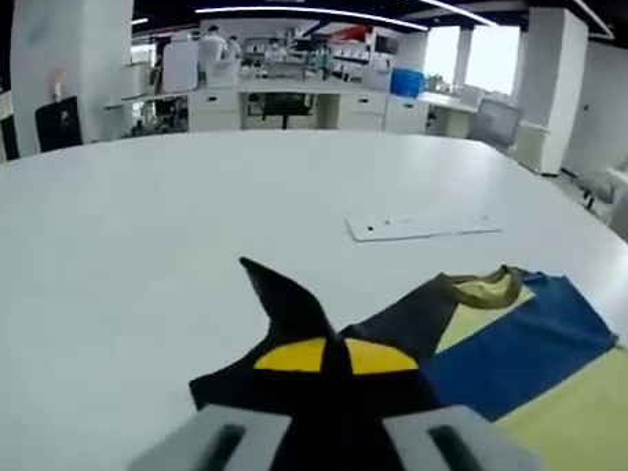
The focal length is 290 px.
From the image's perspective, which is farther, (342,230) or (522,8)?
(522,8)

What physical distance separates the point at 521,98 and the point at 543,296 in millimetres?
4710

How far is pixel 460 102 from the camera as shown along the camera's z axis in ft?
8.98

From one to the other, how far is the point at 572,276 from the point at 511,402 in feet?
1.00

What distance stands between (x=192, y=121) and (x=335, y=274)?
2.10 meters

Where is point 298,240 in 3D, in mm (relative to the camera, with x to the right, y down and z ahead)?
(-22, 7, 402)

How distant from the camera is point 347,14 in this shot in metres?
5.33

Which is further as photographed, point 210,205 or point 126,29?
point 126,29

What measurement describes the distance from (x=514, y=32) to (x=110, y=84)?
625.6cm

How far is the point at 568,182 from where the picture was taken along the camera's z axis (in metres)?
3.19

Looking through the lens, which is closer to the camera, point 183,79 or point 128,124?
point 183,79

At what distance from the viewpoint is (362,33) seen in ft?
17.84

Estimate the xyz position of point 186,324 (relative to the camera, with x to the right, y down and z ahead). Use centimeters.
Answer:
(-13.0, 9.1, 26.7)

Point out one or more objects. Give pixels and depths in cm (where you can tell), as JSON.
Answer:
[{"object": "thin flat white strip", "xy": [423, 226], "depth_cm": 44.7}, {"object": "olive band", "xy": [485, 288]}, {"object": "large white round table", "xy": [127, 240], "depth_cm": 37.1}]

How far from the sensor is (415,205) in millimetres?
505

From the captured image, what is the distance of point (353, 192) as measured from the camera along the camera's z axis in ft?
1.76

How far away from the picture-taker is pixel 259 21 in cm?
532.8

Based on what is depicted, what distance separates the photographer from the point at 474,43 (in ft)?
14.57
